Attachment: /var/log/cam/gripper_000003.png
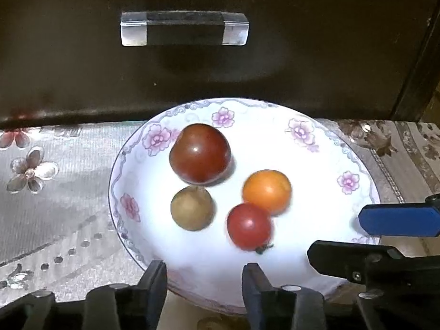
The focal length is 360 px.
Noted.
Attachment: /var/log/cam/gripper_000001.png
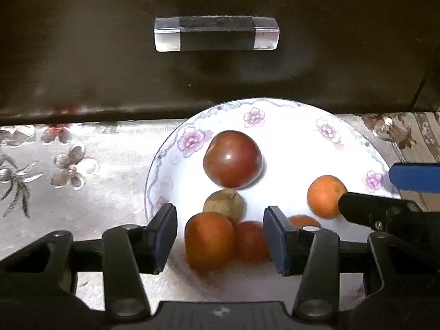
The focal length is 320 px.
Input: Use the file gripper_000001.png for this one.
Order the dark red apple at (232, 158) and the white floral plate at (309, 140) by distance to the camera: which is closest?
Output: The dark red apple
